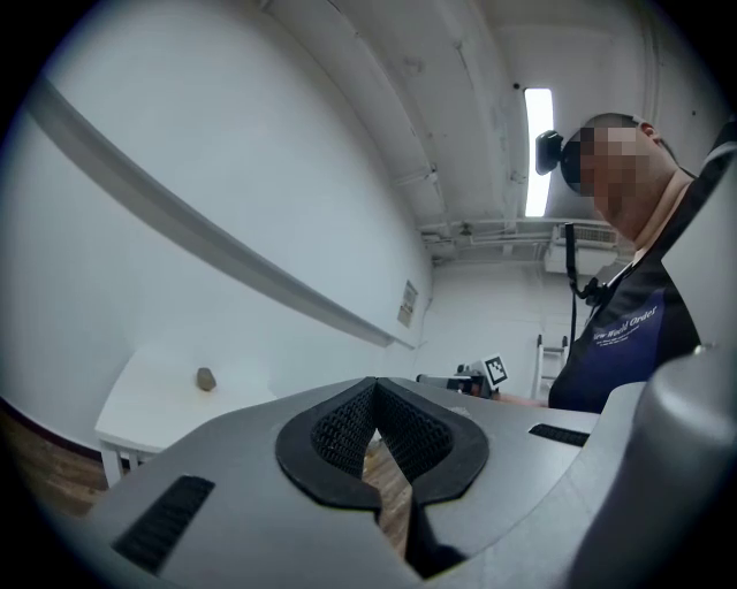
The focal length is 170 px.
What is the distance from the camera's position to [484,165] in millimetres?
1566

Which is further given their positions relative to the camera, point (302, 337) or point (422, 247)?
point (422, 247)

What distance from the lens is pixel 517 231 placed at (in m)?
2.07

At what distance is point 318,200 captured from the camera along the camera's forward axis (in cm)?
115.1

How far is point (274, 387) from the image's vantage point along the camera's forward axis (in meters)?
1.09

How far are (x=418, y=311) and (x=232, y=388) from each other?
2.51 metres

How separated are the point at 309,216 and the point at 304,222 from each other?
61 mm

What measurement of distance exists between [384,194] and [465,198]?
1220 millimetres

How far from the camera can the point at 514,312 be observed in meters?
2.20

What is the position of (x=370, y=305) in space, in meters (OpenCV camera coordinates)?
(-0.009, 0.116, 1.717)

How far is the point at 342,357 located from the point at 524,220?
2.62m

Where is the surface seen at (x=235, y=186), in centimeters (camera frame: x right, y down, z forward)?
(-72.0, -56.9, 69.8)

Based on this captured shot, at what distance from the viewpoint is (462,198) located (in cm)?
208.8

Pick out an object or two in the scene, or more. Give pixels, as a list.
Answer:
- case (205, 379)
- table (144, 415)

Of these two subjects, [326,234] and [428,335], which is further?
[428,335]

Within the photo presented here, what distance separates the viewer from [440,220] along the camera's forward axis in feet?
7.75

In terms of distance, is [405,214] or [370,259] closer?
[370,259]

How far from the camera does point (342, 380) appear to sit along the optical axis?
1.66 metres
